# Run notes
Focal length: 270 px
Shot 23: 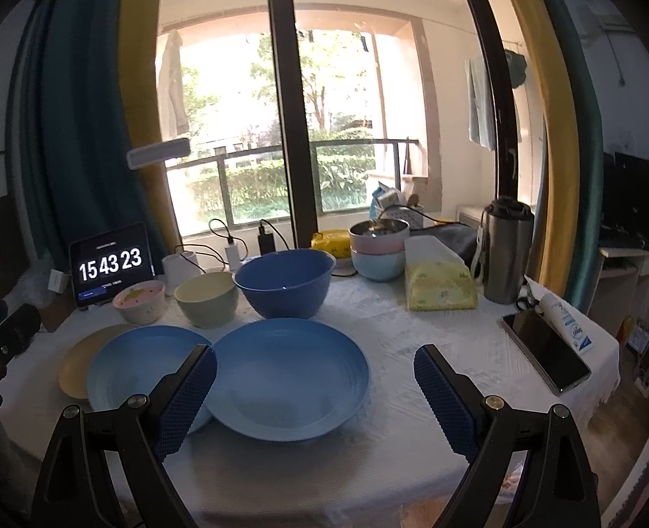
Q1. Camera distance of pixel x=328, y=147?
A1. Around 81.7 inches.

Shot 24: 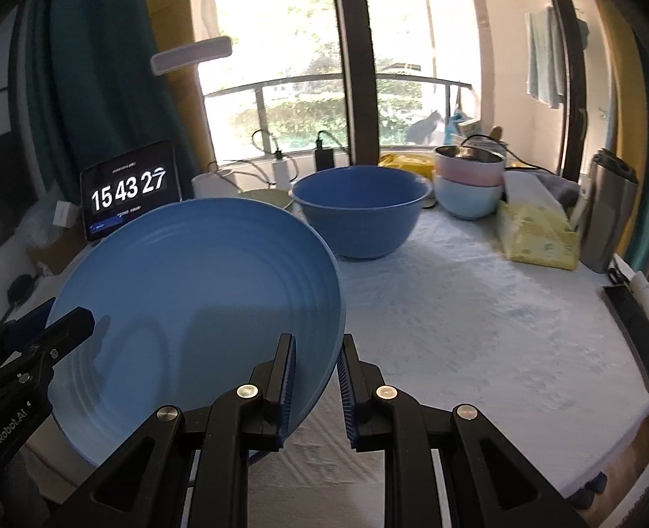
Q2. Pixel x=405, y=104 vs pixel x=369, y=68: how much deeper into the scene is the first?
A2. 51.7 inches, approximately.

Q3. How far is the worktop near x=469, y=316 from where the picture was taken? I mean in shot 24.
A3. Roughly 8.7 inches from the viewpoint.

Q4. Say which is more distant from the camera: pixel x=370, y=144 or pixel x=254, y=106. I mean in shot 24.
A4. Pixel x=254, y=106 is the more distant one.

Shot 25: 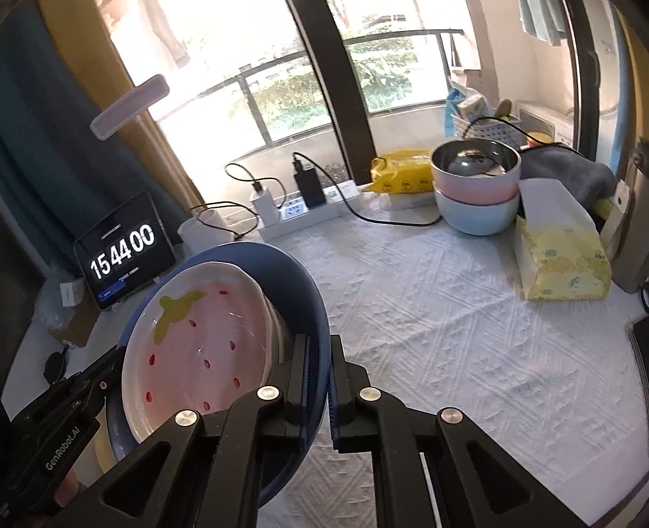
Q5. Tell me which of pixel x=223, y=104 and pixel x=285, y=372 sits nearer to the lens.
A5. Pixel x=285, y=372 is the nearer one.

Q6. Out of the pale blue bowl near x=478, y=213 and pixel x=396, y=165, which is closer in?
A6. The nearer one is the pale blue bowl near x=478, y=213.

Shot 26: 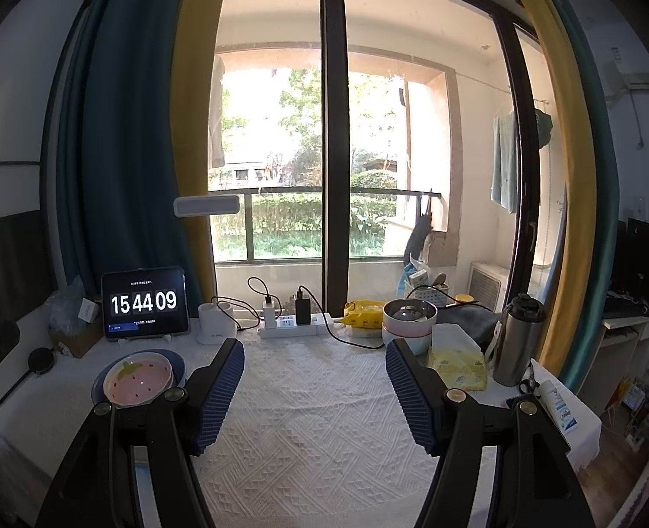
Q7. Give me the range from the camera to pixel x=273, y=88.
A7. Roughly 50.2 inches from the viewpoint.

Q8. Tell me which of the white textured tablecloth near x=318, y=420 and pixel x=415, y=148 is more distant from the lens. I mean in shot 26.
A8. Pixel x=415, y=148 is more distant.

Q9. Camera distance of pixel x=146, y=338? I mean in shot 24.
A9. About 5.4 inches from the camera.

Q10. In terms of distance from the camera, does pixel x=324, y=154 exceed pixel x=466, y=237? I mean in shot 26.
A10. no

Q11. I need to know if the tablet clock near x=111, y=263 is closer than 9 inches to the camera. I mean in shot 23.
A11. no

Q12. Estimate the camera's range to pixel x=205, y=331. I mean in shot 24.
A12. Around 5.7 inches.

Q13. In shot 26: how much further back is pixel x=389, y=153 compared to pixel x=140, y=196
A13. 62.8 inches more distance.

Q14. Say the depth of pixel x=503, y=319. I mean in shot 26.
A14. About 15.7 inches.

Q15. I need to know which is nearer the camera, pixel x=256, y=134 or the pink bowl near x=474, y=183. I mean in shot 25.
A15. It's the pink bowl near x=474, y=183.

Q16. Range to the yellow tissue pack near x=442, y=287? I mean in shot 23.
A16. About 15.2 inches from the camera.

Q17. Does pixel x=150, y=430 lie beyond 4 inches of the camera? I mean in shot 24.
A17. no

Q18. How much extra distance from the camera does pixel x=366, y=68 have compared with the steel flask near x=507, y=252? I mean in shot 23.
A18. Around 61.1 inches deeper.

